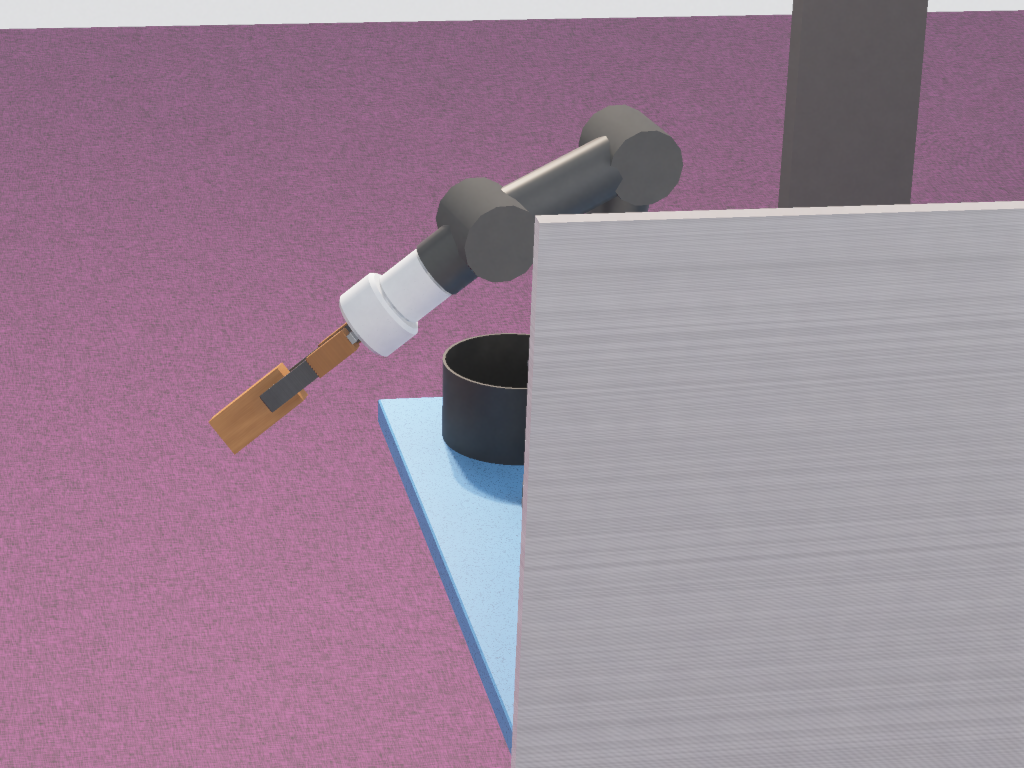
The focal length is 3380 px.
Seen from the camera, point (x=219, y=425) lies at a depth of 11.6 ft.
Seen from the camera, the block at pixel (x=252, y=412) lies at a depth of 11.6 ft.
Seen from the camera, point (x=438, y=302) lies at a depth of 11.4 ft.
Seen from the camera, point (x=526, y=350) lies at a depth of 13.0 ft.
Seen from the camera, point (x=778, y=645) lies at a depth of 10.5 ft.
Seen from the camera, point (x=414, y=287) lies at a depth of 11.4 ft.
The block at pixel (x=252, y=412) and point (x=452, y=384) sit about 1.2 ft from each other.
